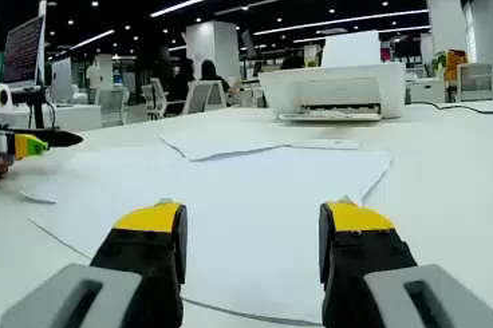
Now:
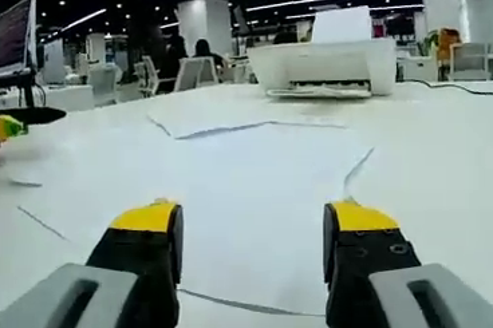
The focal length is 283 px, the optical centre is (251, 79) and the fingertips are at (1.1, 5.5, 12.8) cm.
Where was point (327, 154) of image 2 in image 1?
[339, 176]
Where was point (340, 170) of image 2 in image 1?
[357, 193]
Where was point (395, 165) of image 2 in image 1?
[408, 185]
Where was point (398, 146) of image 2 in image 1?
[410, 167]
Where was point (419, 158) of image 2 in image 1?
[431, 177]
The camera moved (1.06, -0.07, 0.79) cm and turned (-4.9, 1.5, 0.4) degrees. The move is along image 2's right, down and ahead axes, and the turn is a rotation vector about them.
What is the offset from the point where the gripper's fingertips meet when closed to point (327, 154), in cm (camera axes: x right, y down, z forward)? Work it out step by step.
Same point in image 1: (339, 176)
Lens distortion: too large to triangulate
Estimated depth ≈ 31.4 cm
Right of the camera ≈ 8.9 cm
Down from the camera ≈ 8.8 cm
From the fingertips = (right, down, depth) - fingertips = (8.9, 8.8, 31.4) - (1.1, 5.5, 12.8) = (7.8, 3.3, 18.6) cm
Is that point where the fingertips would close? no
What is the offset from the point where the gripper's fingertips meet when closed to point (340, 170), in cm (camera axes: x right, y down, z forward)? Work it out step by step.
Same point in image 1: (357, 193)
Lens distortion: too large to triangulate
Estimated depth ≈ 26.4 cm
Right of the camera ≈ 9.0 cm
Down from the camera ≈ 9.2 cm
From the fingertips = (right, down, depth) - fingertips = (9.0, 9.2, 26.4) - (1.1, 5.5, 12.8) = (7.9, 3.7, 13.6) cm
Is that point where the fingertips would close? no
